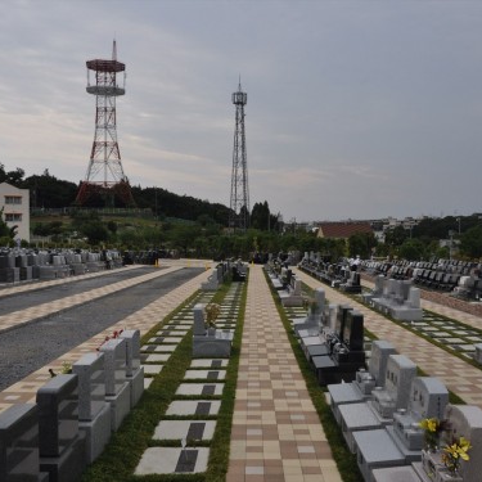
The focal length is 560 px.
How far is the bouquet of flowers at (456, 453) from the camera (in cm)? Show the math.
Edges: (456, 439), (456, 473)
Actual size: about 28.0 cm
Apparent size = 473 - 439 = 34 px
Distance = focal length * actual size / apparent size = 560 * 28.0 / 34 = 461.2 cm
